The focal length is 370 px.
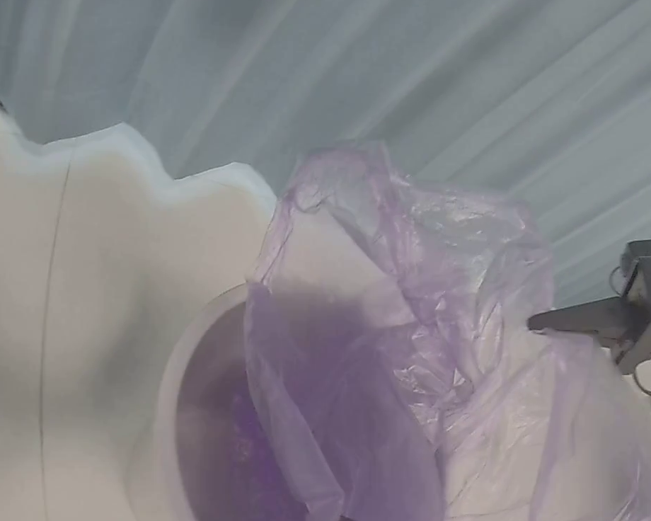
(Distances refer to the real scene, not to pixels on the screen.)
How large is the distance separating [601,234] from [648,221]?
0.618ft

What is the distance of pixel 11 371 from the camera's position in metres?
0.28

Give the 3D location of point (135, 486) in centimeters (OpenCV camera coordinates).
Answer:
(-19.2, 21.7, 29.1)

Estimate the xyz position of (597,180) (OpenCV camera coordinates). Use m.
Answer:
(0.668, -0.224, 0.792)

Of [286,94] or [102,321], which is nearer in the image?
[102,321]

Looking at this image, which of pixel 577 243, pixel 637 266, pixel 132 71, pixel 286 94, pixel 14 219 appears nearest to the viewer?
pixel 637 266

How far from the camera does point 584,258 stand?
1.13 meters

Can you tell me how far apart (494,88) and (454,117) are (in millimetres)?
81

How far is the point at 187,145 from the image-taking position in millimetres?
495

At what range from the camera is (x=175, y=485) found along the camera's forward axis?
0.435ft

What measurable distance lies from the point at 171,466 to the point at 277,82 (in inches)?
20.75

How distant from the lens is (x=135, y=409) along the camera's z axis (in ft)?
1.13

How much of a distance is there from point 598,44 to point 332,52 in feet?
1.37

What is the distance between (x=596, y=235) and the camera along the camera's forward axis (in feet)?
3.30

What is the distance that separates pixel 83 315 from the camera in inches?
14.47

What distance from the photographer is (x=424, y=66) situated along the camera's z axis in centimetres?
47.7

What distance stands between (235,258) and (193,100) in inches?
9.43

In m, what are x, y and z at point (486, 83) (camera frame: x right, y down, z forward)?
(0.258, -0.296, 0.557)

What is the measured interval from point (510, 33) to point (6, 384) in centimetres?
79.0

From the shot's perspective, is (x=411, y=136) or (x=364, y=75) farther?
(x=411, y=136)

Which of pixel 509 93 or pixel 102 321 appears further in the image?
pixel 509 93

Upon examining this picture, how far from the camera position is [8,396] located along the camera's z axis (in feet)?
0.88

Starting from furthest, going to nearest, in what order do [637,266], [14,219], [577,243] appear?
[577,243]
[14,219]
[637,266]
